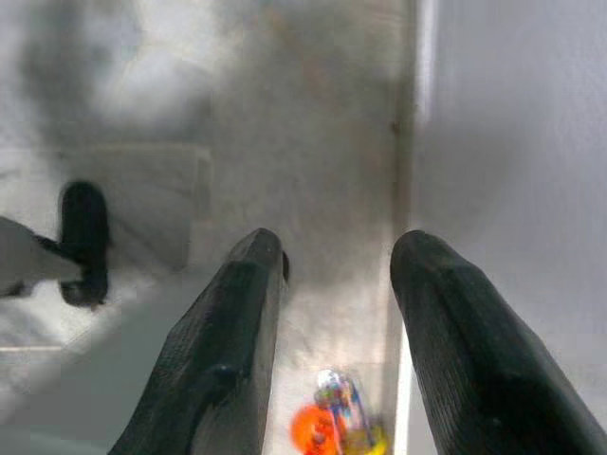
Operator: Along the viewing direction, how far away is the point at (399, 117) (mm)?
Robot: 590
Operator: Depth estimate for the point at (591, 309), please. (Unit: mm)
Robot: 221
Operator: What depth would a depth sensor at the camera report for the point at (190, 70) (mm)?
Robot: 594
Operator: Give me the depth of the point at (90, 62). (Unit: mm)
Robot: 593
Operator: does the camera sit more than 1000 mm from the point at (223, 191)
(yes/no)
Robot: no
Operator: how far is it the point at (257, 295) to the point at (266, 365)
(Unit: mm)
Robot: 13
